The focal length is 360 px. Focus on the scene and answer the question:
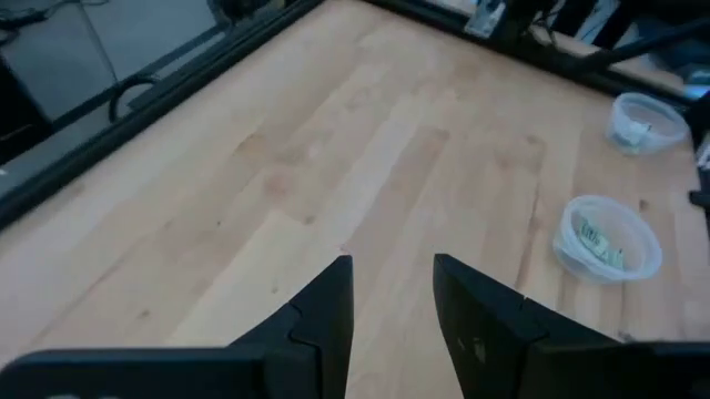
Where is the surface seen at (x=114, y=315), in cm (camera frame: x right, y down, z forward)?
(-22.3, 10.3, 32.6)

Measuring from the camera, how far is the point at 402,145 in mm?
521

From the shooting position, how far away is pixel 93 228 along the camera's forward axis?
373 mm

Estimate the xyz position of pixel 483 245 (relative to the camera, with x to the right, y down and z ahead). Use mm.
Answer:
(152, 51, 437)

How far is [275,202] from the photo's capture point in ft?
1.403

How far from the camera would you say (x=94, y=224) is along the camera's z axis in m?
0.375

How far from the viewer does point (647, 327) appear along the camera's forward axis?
402 millimetres

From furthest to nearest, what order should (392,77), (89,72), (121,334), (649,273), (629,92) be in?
(89,72) → (629,92) → (392,77) → (649,273) → (121,334)

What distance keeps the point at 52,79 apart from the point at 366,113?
1.957 m

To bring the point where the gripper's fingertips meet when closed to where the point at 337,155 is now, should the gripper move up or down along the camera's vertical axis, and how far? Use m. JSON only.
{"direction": "up", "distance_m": 0.084}

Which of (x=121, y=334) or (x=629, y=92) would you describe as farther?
(x=629, y=92)

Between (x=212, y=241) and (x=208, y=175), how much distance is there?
3.69 inches

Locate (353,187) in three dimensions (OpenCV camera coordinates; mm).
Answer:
(-6, -20, 460)

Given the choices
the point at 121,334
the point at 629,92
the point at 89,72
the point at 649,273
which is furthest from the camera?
the point at 89,72

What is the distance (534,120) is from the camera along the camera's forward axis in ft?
1.997

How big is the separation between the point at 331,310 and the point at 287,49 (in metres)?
0.636

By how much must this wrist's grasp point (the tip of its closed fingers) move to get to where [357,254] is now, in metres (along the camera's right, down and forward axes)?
(-0.010, 0.038, 0.293)

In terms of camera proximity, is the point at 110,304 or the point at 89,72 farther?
the point at 89,72

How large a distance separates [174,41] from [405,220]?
216.3 cm

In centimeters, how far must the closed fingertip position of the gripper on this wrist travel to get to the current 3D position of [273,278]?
28.5

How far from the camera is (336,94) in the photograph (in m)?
0.569

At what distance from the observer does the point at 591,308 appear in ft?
1.331

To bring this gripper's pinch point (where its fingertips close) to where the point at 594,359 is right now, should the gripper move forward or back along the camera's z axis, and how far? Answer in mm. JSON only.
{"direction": "back", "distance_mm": 66}

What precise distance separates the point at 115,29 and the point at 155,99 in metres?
2.088

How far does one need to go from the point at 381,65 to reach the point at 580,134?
0.362m

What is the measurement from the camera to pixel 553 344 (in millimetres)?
57

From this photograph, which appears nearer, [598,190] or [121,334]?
[121,334]
